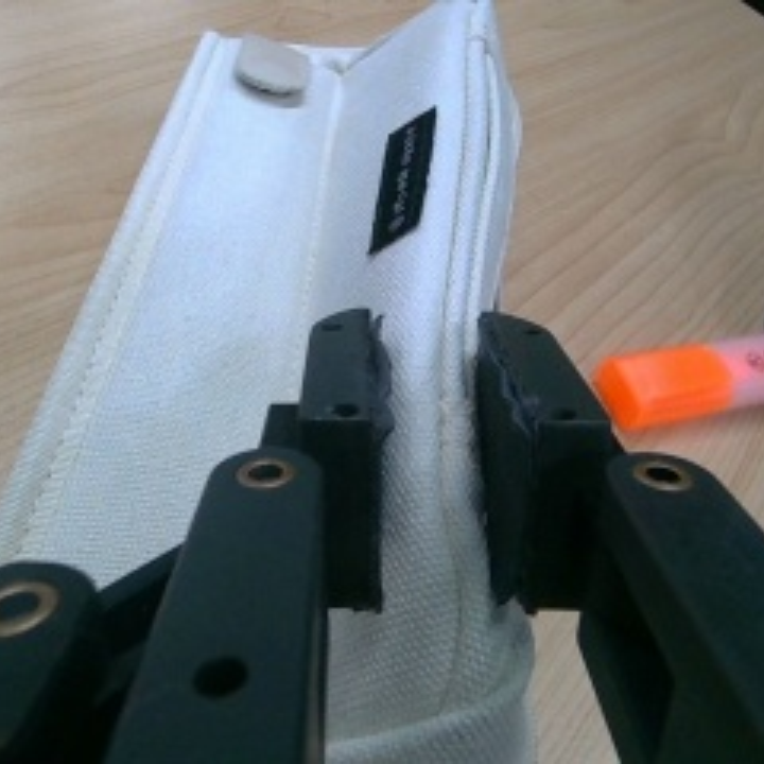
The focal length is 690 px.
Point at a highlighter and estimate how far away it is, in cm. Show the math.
Position in the image: (679, 383)
Edges: (728, 342), (739, 405)
Apparent size = √((739 − 728)² + (405 − 342)²) = 64 px
Physical size ≈ 2.2 cm
Distance = focal length × physical size / apparent size = 690 × 2.2 / 64 = 23.7 cm
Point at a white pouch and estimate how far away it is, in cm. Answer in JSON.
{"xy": [275, 233], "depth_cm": 21.1}
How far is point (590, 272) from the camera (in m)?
0.264
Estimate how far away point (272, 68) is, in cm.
24.1
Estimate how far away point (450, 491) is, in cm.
10.2
